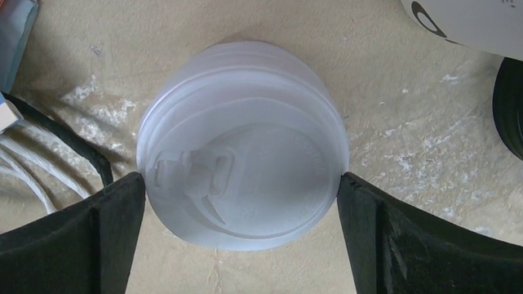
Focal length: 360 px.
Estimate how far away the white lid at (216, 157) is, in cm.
14.0
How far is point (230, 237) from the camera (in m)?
0.152
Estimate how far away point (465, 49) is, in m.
0.166
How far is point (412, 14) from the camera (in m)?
0.155
